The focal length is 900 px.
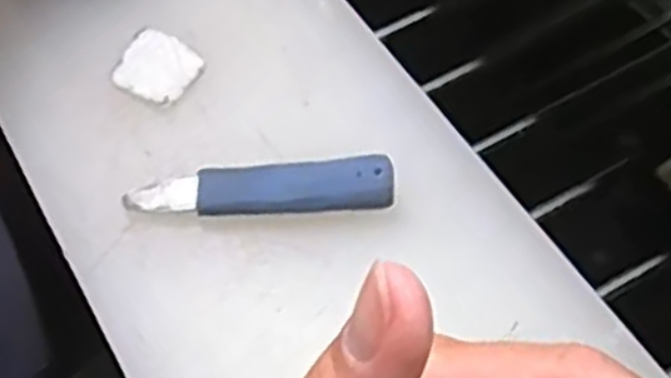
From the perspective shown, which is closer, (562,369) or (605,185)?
(562,369)

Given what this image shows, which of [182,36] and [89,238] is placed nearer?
[89,238]

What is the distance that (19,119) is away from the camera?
0.55 meters

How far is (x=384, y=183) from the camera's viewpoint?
521 millimetres

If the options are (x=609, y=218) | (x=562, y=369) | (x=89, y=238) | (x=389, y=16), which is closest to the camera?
(x=562, y=369)

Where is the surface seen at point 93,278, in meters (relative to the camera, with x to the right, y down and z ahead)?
(-0.139, 0.051, 0.518)

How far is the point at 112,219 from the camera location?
0.53 metres

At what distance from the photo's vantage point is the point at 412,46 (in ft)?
2.23

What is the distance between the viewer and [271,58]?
600mm

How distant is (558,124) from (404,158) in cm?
13.8

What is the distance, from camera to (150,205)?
53.2cm

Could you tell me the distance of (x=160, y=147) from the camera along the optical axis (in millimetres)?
567

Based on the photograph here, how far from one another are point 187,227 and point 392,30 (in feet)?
0.82

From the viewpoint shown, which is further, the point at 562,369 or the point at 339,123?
the point at 339,123

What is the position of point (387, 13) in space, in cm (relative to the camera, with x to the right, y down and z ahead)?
(4.0, -13.6, 69.7)

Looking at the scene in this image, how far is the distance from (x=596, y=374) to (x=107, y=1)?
503 millimetres

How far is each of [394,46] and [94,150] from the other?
0.796 feet

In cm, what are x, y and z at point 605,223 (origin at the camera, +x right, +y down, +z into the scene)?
(17.4, 2.2, 58.4)

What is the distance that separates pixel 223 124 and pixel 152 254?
0.324ft

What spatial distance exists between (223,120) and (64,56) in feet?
0.37

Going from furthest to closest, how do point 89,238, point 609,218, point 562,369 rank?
point 609,218, point 89,238, point 562,369

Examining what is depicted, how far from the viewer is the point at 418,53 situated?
675 millimetres

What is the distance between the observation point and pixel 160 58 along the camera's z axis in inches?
23.35
